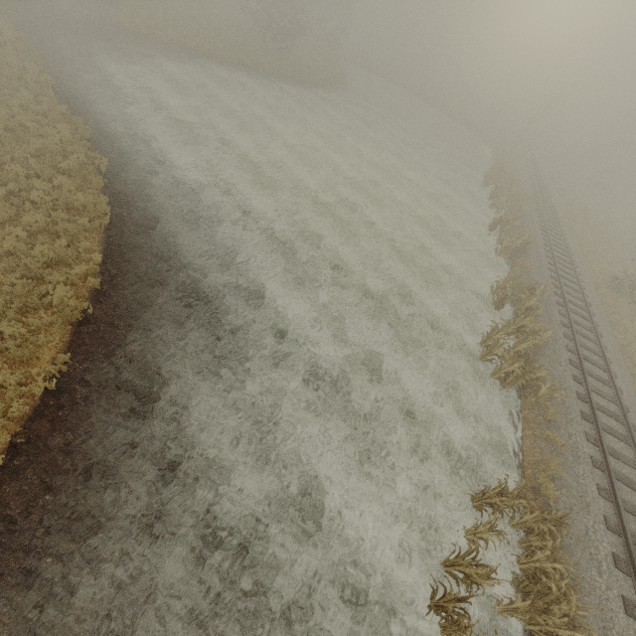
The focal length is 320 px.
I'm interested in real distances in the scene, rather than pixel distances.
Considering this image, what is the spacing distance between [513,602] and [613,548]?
13.5 feet

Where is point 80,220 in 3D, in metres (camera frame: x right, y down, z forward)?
(-8.03, -3.32, 10.77)

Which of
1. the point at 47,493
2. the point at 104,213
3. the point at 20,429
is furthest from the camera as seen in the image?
the point at 104,213

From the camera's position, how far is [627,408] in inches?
519

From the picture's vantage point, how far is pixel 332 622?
6578 millimetres

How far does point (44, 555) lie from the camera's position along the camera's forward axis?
579 cm

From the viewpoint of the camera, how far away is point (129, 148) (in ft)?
50.0

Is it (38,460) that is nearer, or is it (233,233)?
(38,460)

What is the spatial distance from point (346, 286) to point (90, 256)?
30.7 ft

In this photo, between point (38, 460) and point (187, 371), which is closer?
point (38, 460)

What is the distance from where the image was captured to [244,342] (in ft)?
33.7

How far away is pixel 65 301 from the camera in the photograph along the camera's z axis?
862 cm

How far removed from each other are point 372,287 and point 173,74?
23.1m

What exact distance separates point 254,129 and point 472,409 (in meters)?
22.0

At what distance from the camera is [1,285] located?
28.3 ft

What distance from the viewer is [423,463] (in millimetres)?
9641

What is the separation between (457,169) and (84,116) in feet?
102

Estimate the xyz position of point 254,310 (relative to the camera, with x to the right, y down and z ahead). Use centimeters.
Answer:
(-224, -26, 1128)

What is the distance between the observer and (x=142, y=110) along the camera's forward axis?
1828cm

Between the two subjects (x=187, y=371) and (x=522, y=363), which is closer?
(x=187, y=371)

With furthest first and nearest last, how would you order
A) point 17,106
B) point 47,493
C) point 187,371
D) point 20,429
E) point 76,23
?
point 76,23, point 17,106, point 187,371, point 20,429, point 47,493

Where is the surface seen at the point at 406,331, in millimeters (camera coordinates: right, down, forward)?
(3741, 564, 13375)
